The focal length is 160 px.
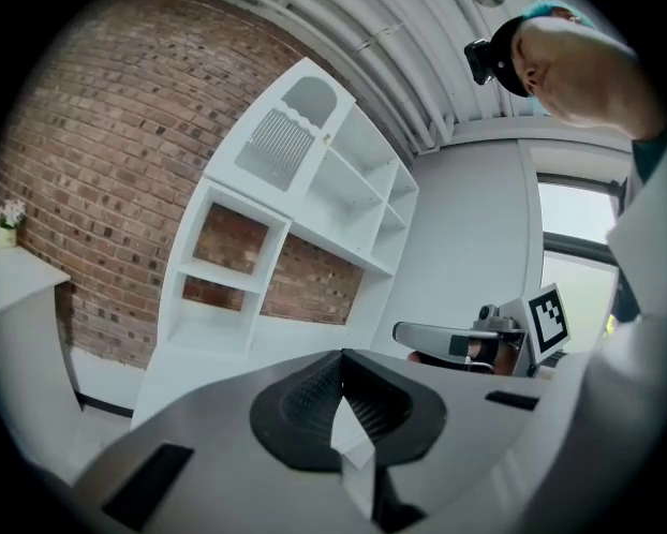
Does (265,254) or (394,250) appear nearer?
(265,254)

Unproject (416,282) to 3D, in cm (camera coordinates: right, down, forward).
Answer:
(61.5, 11.6, 111.0)

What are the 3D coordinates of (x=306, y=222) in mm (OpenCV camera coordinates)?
(-95, -154, 544)

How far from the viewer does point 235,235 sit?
66.6cm

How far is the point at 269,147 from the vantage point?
1.333 ft

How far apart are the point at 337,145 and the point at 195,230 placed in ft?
2.705

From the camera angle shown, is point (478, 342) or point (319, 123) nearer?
point (478, 342)

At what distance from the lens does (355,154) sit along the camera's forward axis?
876mm

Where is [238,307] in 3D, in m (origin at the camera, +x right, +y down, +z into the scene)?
(-0.467, 0.198, 0.721)

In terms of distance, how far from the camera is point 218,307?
602 mm

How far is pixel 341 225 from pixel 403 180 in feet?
1.694

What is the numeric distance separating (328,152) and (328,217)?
35.8 centimetres

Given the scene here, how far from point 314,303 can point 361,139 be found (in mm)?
1008

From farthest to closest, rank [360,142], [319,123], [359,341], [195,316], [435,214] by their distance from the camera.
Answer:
1. [435,214]
2. [359,341]
3. [360,142]
4. [195,316]
5. [319,123]

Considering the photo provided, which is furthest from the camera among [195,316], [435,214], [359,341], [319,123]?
[435,214]

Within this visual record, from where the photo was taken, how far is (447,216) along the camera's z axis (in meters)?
1.060

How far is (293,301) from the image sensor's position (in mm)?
909

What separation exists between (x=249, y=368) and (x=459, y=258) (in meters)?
1.296

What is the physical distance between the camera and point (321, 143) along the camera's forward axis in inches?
19.44

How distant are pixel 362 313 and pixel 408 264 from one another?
540 millimetres

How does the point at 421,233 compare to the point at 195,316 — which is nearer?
the point at 195,316

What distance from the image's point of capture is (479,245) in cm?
84.8

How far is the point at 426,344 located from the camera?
0.457ft
